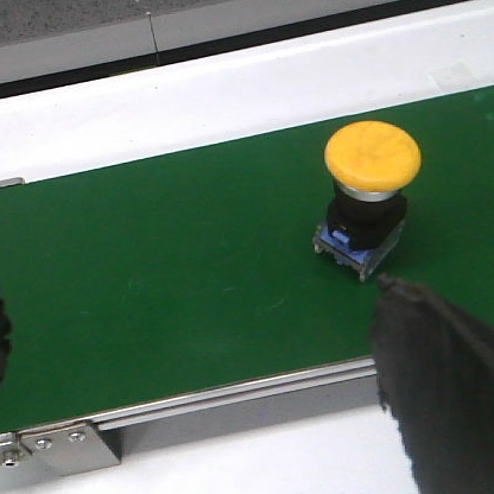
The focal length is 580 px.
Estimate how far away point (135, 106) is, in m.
0.490
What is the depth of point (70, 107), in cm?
49.9
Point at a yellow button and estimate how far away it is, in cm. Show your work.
Location: (369, 156)
Edges: (324, 156), (420, 156)
Apparent size = 420 - 324 = 96 px
Physical size ≈ 3.8 cm
Distance from the camera = focal length * physical size / apparent size = 580 * 3.8 / 96 = 23.0 cm
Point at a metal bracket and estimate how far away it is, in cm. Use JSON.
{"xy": [74, 448], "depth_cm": 28.5}
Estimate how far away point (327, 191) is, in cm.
32.6
